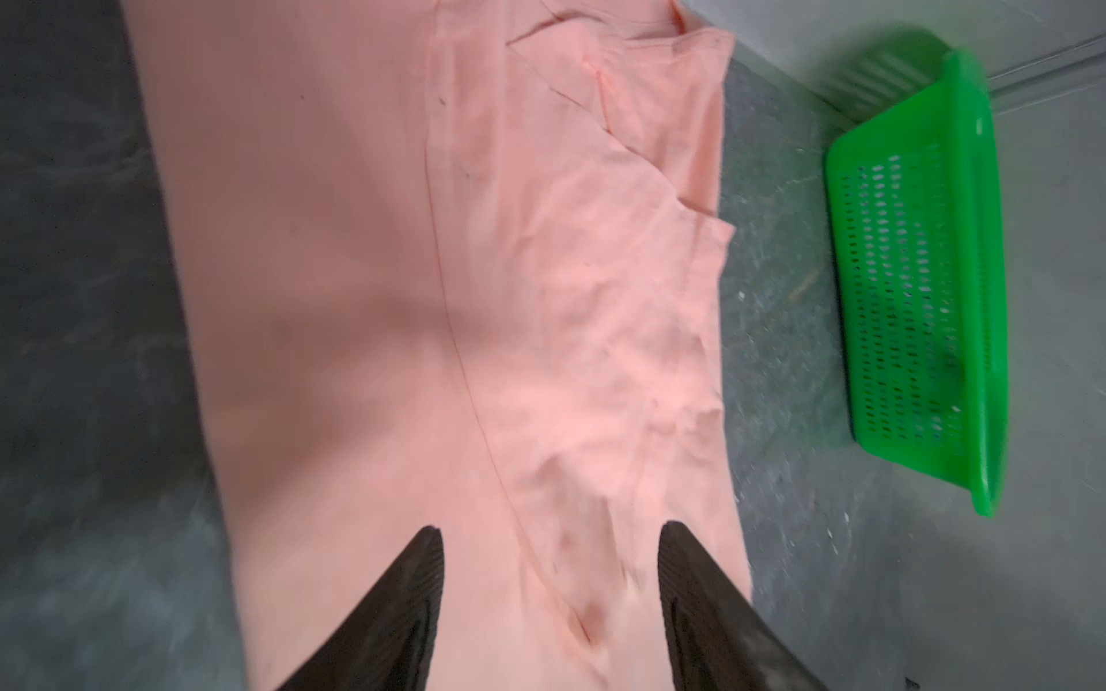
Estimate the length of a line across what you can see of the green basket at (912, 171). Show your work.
Physical size ~ 30.9 cm
Edge pixels: (905, 100), (941, 478)
Size in pixels = sqrt((941 - 905)**2 + (478 - 100)**2) = 380 px
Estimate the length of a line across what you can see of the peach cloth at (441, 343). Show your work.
Physical size ~ 24.0 cm
Edge pixels: (192, 352), (718, 334)
Size in pixels = sqrt((718 - 192)**2 + (352 - 334)**2) = 526 px
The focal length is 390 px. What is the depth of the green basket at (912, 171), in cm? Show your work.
Distance = focal length * physical size / size in pixels = 390 * 30.9 / 380 = 31.7 cm
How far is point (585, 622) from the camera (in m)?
0.172
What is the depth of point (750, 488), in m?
0.275
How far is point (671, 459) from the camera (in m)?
0.209
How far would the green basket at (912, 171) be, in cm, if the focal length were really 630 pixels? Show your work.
Distance = focal length * physical size / size in pixels = 630 * 30.9 / 380 = 51.2 cm
